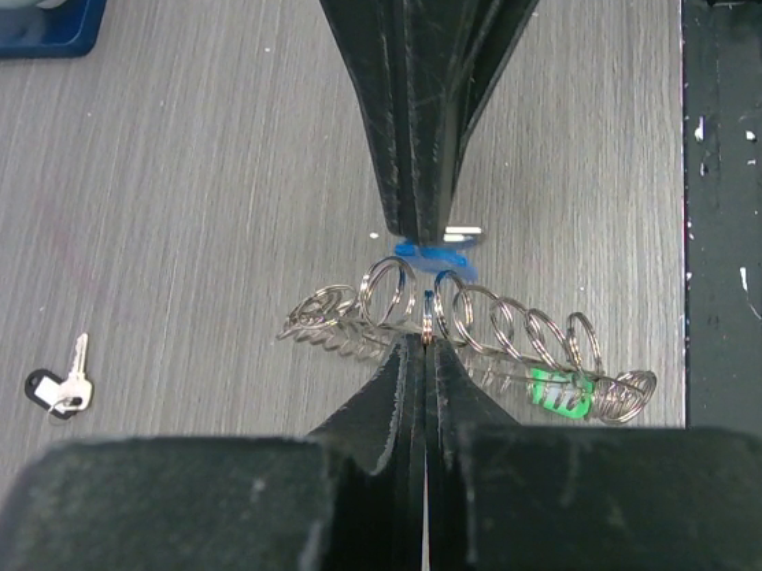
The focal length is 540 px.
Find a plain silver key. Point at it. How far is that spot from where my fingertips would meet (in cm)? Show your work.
Where the fingertips would meet: at (423, 347), depth ≈ 14.9 cm
Plain silver key: at (76, 390), depth ≈ 36.2 cm
Ahead = object depth - fingertip depth = 36.2 - 14.9 = 21.3 cm
Right of the fingertips ≈ -24.1 cm
Down from the fingertips ≈ 5.6 cm
Distance = sqrt(ahead^2 + right^2 + down^2) = sqrt(21.3^2 + (-24.1)^2 + 5.6^2) = 32.6 cm
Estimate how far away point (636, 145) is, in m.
0.332
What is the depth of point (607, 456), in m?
0.034
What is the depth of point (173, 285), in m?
0.369
